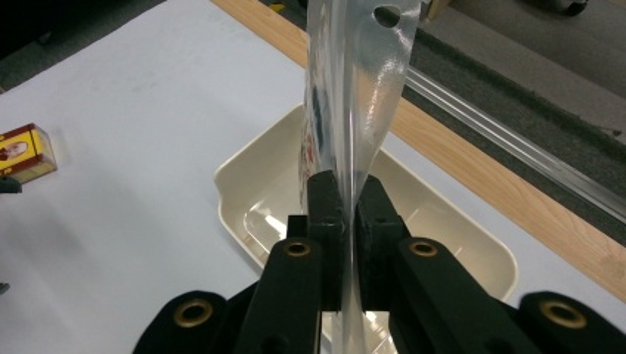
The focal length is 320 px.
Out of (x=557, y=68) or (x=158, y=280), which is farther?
(x=557, y=68)

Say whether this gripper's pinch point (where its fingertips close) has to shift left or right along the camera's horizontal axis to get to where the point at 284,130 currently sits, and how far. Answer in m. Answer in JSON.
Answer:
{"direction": "left", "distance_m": 0.036}

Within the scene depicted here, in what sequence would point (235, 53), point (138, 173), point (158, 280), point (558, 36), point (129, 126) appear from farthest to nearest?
point (558, 36), point (235, 53), point (129, 126), point (138, 173), point (158, 280)

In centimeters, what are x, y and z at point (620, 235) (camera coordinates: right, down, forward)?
(92.6, 17.7, 95.9)

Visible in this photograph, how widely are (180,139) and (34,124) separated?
0.166 m

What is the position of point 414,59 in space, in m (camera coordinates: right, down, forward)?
(0.400, -0.461, 1.260)

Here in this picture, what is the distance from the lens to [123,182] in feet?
1.203

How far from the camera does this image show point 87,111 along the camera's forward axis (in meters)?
0.409

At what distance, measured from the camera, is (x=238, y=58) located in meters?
0.450

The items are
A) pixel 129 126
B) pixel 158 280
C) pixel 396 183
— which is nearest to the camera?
pixel 396 183

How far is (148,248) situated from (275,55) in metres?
0.299

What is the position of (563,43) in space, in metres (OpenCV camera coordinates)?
(1.012, -0.538, 1.285)

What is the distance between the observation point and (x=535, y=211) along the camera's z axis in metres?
0.374

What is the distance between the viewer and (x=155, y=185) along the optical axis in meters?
0.366

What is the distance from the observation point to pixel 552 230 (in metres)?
0.364

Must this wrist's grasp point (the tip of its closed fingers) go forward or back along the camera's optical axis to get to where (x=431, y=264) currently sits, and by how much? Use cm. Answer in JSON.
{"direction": "back", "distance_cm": 4.6}

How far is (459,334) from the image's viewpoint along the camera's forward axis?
4.8cm

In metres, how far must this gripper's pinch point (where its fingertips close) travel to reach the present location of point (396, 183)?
0.196

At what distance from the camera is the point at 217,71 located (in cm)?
43.9

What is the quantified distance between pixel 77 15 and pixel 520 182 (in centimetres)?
164.9

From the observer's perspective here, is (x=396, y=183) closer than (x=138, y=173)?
Yes

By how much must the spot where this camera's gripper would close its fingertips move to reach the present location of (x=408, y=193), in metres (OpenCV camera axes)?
(0.078, 0.009, 0.179)

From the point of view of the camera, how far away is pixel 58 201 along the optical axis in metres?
0.356

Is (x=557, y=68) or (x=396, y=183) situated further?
(x=557, y=68)

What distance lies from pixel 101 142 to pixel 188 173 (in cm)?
12.2

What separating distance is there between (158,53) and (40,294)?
32.6 centimetres

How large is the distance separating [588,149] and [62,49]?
1.974m
